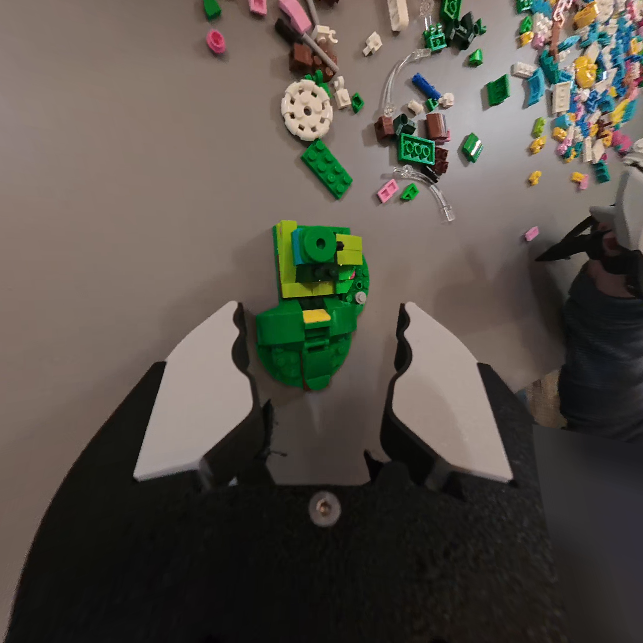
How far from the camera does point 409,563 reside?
4.3cm

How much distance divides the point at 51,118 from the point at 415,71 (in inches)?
8.39

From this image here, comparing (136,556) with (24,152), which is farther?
(24,152)

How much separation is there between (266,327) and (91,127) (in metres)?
0.112

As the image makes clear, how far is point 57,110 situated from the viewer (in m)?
0.108

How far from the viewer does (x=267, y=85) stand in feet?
0.471

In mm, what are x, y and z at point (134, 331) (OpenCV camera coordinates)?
(-88, 5, 127)

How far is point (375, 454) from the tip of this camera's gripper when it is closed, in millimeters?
132

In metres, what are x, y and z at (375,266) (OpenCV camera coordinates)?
(0.038, -0.039, 0.189)

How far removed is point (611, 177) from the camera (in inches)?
13.59

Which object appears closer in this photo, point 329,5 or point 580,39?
point 329,5

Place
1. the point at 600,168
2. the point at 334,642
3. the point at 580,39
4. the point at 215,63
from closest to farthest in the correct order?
the point at 334,642 < the point at 215,63 < the point at 580,39 < the point at 600,168

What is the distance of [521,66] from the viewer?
23.4cm

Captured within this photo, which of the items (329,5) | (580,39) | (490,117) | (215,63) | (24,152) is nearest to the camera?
(24,152)

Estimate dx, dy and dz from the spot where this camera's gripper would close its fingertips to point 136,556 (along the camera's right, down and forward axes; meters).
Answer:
(-0.030, 0.047, -0.100)

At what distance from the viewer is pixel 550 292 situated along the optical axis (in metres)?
0.305

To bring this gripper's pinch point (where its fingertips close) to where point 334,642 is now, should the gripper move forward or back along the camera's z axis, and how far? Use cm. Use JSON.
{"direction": "back", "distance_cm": 10.8}

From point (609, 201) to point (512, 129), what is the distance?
0.229m

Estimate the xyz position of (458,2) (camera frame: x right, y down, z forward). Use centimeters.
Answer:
(9.9, -23.0, 19.5)

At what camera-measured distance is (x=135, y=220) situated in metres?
0.123

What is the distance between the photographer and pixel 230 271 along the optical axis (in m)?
0.145

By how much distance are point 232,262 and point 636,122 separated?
22.55 inches

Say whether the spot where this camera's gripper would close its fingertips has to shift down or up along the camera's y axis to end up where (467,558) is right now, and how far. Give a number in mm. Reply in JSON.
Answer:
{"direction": "down", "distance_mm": 48}

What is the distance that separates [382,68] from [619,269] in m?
0.236

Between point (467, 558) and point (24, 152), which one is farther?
point (24, 152)

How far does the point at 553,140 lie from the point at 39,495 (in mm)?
474

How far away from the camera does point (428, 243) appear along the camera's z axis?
21.1 cm
